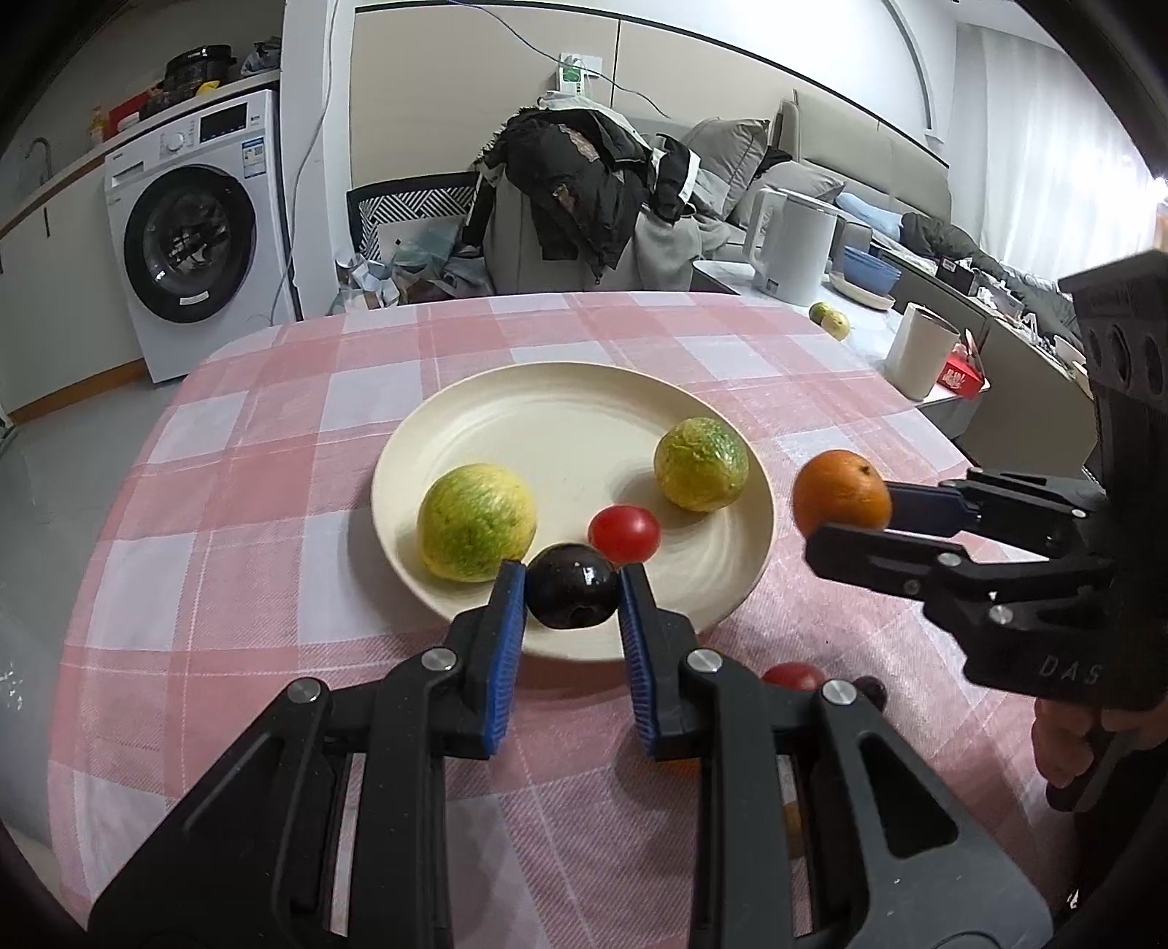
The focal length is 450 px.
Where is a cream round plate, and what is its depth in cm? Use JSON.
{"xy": [554, 408], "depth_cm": 27.8}
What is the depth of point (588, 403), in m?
0.28
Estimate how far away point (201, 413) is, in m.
0.26
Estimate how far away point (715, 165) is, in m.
1.23
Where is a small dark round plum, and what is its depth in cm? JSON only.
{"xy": [571, 596], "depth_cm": 11.1}
